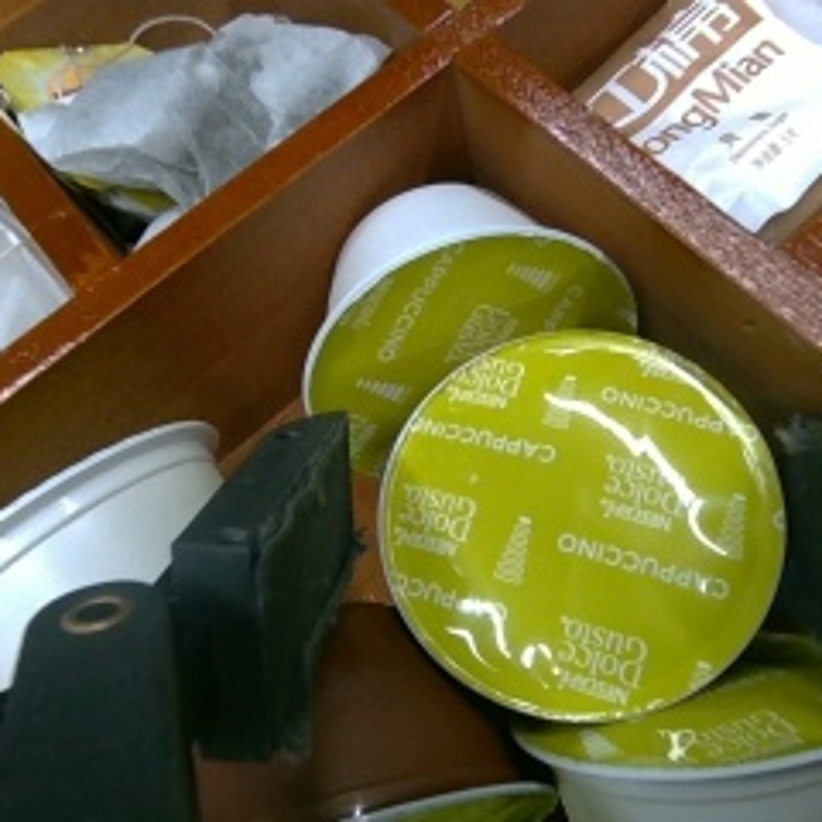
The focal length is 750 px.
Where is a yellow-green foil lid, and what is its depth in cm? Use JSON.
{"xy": [583, 494], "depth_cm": 9.7}
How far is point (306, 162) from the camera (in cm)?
10.7
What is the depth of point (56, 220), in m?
0.11
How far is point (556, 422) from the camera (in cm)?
10.0
